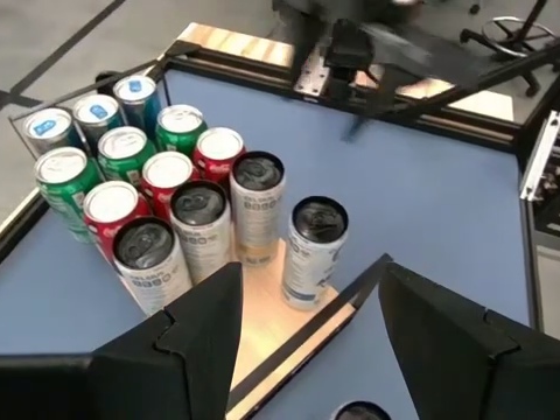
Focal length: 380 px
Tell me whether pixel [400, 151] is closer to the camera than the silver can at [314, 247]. No
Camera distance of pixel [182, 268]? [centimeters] 36.1
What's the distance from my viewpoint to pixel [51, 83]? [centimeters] 187.1
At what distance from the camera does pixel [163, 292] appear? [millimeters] 356
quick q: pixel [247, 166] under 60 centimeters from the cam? Yes
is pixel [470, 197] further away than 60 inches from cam No
